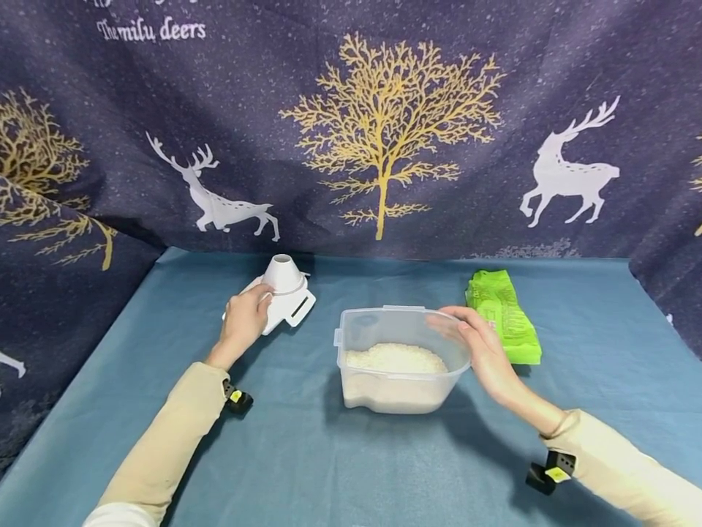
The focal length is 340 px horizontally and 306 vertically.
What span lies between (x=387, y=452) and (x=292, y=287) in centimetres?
32.5

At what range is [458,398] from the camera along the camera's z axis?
51.3 cm

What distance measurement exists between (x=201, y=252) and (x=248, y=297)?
289 millimetres

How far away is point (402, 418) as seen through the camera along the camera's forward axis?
490 millimetres

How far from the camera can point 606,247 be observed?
69.8 cm

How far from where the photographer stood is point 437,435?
1.558 ft

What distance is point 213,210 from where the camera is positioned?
59.8cm

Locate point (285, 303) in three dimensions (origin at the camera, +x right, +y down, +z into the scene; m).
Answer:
(-0.113, 0.077, 0.594)

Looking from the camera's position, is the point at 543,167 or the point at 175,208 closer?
the point at 543,167

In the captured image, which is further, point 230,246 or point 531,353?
point 230,246

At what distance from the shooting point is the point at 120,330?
0.584m

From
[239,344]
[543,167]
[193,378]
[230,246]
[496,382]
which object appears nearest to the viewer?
[496,382]

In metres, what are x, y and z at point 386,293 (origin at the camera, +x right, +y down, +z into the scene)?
(0.070, 0.065, 0.668)

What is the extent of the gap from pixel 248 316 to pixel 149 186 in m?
0.301

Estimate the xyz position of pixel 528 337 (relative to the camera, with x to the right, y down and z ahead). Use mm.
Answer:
(279, 130, 538)

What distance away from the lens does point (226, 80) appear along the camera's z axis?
42.4 cm

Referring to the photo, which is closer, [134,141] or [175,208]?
[134,141]

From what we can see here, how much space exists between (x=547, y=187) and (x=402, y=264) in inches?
11.98

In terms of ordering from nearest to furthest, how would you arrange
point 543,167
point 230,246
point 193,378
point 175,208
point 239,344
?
point 193,378 → point 239,344 → point 543,167 → point 175,208 → point 230,246

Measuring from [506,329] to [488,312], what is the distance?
0.131ft

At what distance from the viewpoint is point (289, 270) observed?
24.61 inches

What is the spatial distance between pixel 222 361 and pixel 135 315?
26.1cm

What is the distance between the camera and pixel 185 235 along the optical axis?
0.699 meters
